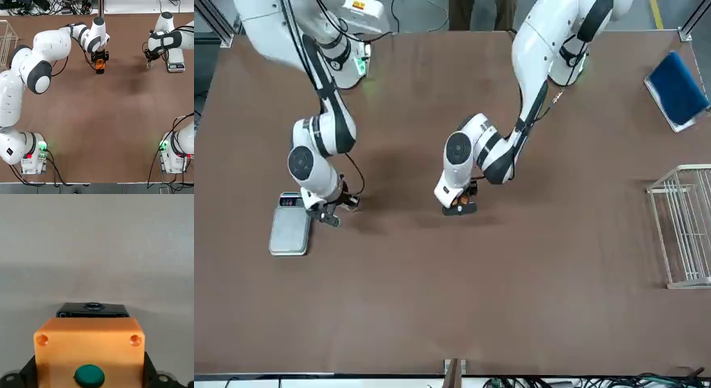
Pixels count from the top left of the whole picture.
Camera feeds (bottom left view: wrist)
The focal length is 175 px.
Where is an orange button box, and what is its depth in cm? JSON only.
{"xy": [88, 346], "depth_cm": 11.6}
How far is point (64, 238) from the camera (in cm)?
18.0
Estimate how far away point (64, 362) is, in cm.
11.8
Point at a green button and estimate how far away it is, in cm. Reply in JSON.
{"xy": [90, 376], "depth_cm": 12.0}
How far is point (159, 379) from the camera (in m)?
0.098
